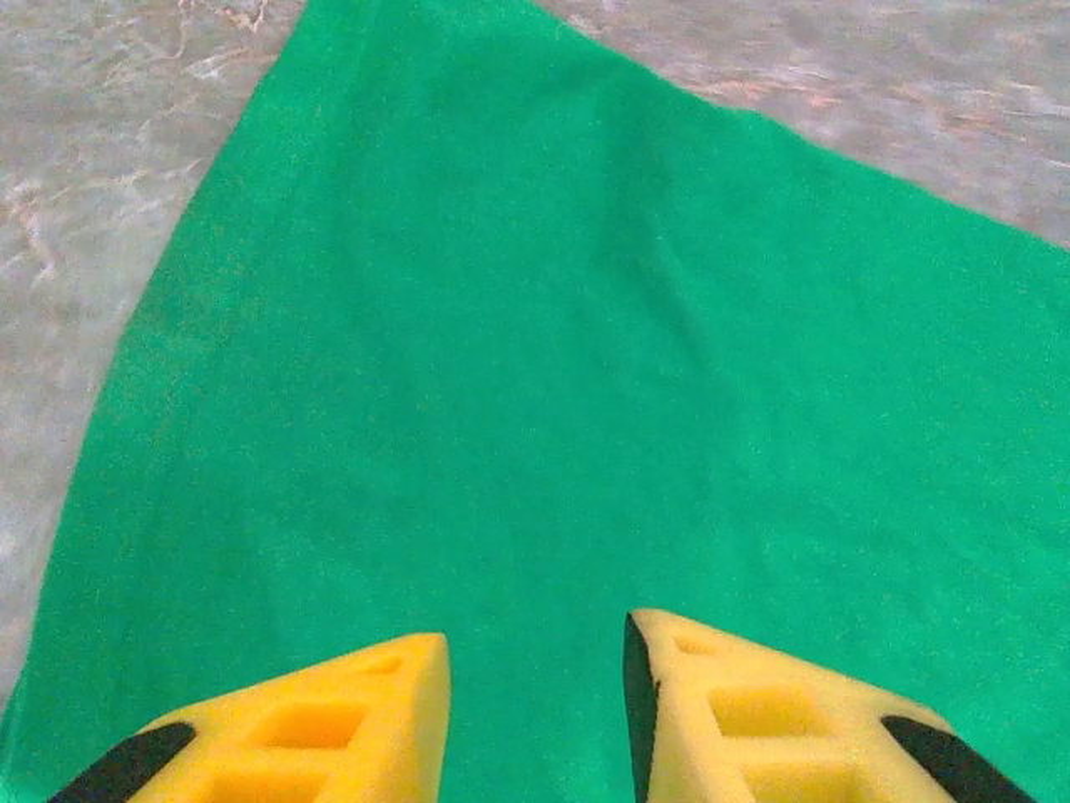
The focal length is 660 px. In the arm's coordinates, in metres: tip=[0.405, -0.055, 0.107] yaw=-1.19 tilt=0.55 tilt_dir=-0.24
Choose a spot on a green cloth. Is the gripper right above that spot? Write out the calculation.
Green cloth: pixel (552, 385)
Going straight down, the gripper lands at: (427, 531)
Gap right in the picture ~ 0.036 m
Gap up in the picture ~ 0.039 m
Picture right, in the arm's axes = (cos(yaw), sin(yaw)) = (cos(-1.19), sin(-1.19)) = (0.372, -0.928)
Picture up, in the arm's axes = (-sin(yaw), cos(yaw)) = (0.928, 0.372)
Move = gap right * picture right + gap up * picture up = 0.036 * (0.372, -0.928) + 0.039 * (0.928, 0.372) = (0.050, -0.019) m
New position = tip + move = (0.405, -0.055) + (0.050, -0.019) = (0.455, -0.074) m
Distance to move = sqrt(0.050**2 + (-0.019)**2) = 0.053 m
Lined up (within 0.02 m)? 0.053 >= 0.02, so no
